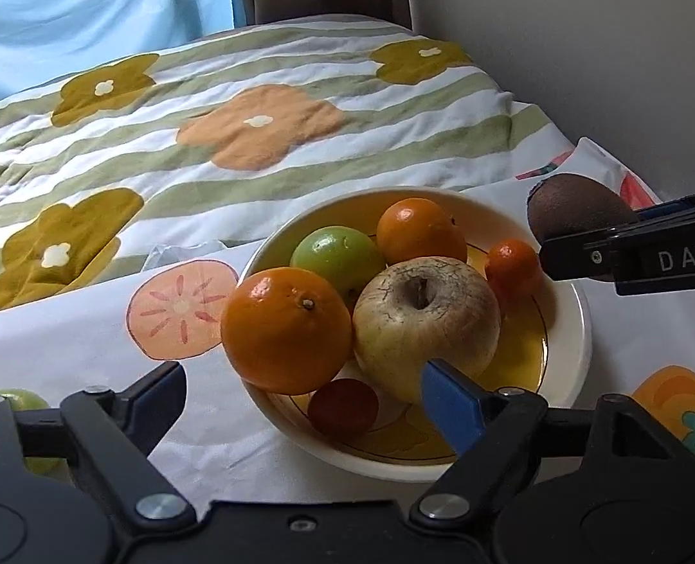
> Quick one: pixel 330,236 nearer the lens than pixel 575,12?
Yep
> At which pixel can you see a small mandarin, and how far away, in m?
514,264, 0.27 meters
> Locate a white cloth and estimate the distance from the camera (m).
53,348, 0.28 meters
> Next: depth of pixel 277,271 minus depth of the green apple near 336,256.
-0.04 meters
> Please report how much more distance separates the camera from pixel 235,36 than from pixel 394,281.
0.82 meters
